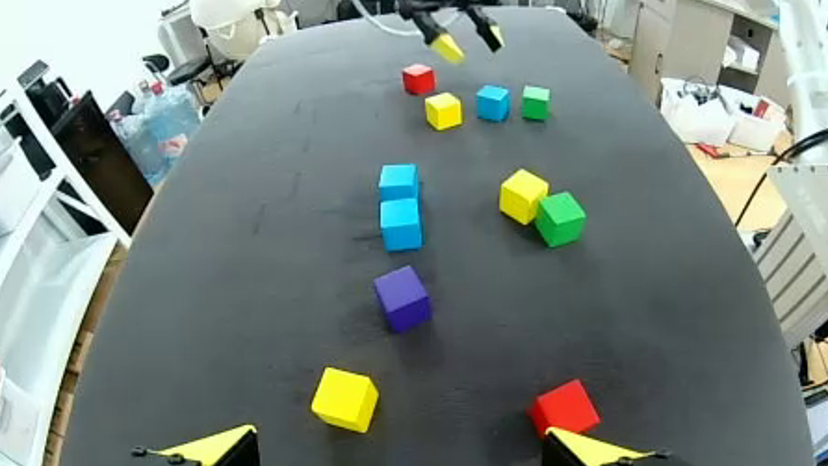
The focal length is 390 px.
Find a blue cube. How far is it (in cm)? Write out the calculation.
Position in the image: (400, 216)
Edge pixels: (397, 199), (403, 249)
Span in pixels = √((403 - 397)² + (249 - 199)²) = 50 px
True span ≈ 4.1 cm
Distance = focal length · true span / span in pixels = 390 · 4.1 / 50 = 32.0 cm
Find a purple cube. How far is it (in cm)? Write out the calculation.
Position in the image: (403, 296)
Edge pixels: (393, 271), (415, 326)
Span in pixels = √((415 - 393)² + (326 - 271)²) = 59 px
True span ≈ 4.2 cm
Distance = focal length · true span / span in pixels = 390 · 4.2 / 59 = 27.8 cm
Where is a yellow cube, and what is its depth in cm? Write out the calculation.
Position in the image: (346, 398)
Edge pixels: (337, 426), (353, 374)
Span in pixels = √((353 - 337)² + (426 - 374)²) = 54 px
True span ≈ 3.3 cm
Distance = focal length · true span / span in pixels = 390 · 3.3 / 54 = 23.8 cm
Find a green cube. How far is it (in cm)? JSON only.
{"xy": [559, 221], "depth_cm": 28.4}
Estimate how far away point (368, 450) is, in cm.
23.9
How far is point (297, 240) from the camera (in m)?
0.350
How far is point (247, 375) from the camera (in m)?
0.279
